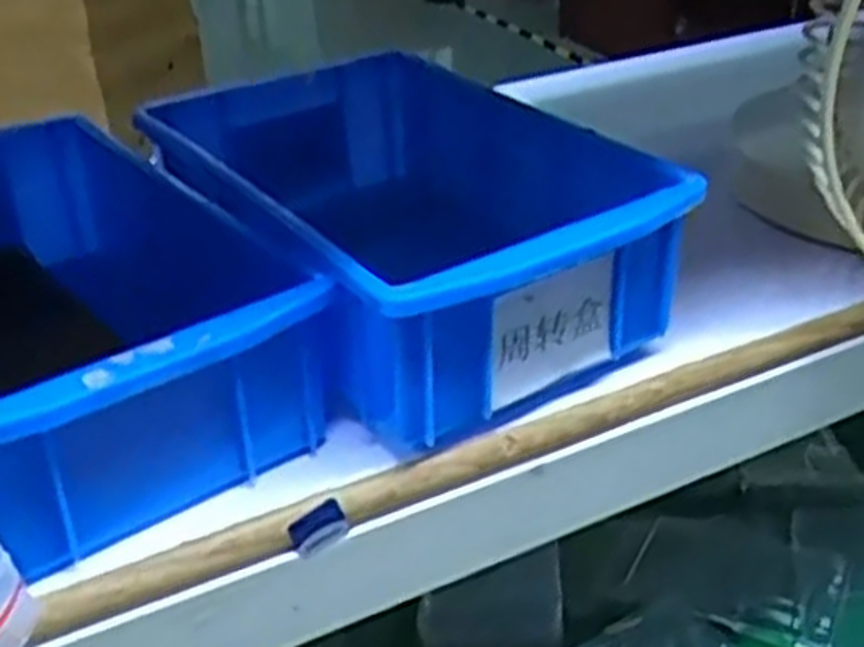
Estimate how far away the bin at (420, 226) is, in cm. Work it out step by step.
Edges: (179, 180), (704, 180)
Actual span ~ 20.5 cm
Span in the image = 704 - 179 = 525 px
Focal length ~ 1110 px
Depth = focal length * actual span / span in the image = 1110 * 20.5 / 525 = 43.3 cm
